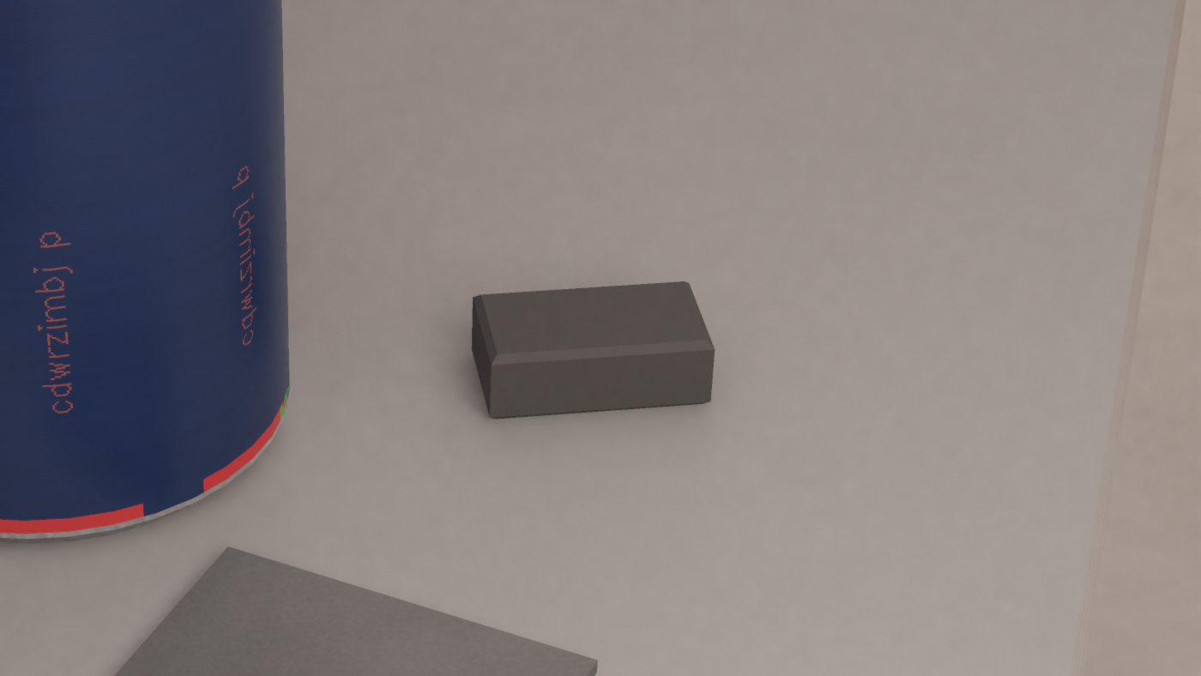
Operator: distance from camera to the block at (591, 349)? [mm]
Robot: ~455 millimeters.
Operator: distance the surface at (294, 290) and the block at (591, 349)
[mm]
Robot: ~61 millimeters.
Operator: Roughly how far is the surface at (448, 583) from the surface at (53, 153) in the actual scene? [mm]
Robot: ~87 millimeters.
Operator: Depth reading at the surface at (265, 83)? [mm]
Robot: ~411 millimeters.
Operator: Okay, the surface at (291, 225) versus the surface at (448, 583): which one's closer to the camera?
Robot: The surface at (448, 583).
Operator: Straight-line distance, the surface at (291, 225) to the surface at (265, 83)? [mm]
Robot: ~96 millimeters.
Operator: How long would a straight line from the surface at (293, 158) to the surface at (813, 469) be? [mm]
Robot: ~126 millimeters.
